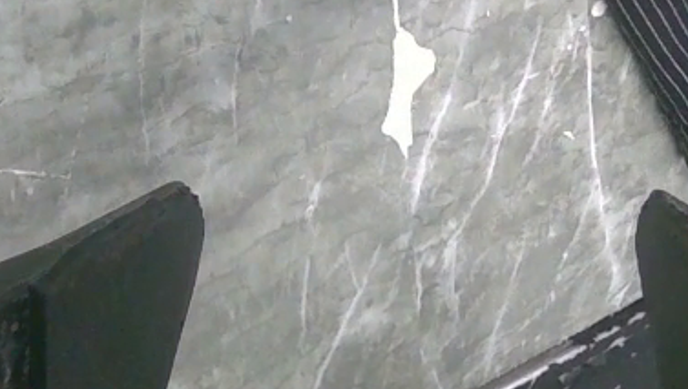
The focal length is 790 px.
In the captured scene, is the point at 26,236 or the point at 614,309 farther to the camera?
the point at 614,309

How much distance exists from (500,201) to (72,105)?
0.475 feet

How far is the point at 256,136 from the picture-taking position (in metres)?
0.218

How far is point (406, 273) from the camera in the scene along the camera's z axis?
0.262 m

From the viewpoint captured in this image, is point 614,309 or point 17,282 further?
point 614,309

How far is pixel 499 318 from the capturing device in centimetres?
29.3

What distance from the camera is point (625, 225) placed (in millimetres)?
313

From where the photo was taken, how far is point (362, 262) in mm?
251

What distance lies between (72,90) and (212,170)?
0.137ft

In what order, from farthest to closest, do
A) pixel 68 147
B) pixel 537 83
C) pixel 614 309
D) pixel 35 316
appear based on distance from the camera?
pixel 614 309 → pixel 537 83 → pixel 68 147 → pixel 35 316

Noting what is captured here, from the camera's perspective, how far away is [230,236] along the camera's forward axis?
22.5cm

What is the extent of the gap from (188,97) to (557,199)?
0.147 metres

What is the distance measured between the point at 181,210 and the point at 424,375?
0.532ft

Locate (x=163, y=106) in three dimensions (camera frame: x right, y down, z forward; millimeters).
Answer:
(-44, -22, 202)

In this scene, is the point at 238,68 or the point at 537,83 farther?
the point at 537,83

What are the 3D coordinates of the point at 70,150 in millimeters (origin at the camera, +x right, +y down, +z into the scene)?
(-64, -11, 195)

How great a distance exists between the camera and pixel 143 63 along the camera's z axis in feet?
0.641

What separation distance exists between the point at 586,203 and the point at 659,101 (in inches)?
1.95

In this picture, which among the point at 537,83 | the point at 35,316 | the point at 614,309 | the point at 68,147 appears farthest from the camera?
the point at 614,309

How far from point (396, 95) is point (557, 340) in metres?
0.138

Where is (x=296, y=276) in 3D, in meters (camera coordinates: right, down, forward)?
(-0.013, 0.024, 0.241)

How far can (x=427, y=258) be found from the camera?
265mm

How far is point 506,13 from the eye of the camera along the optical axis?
244mm
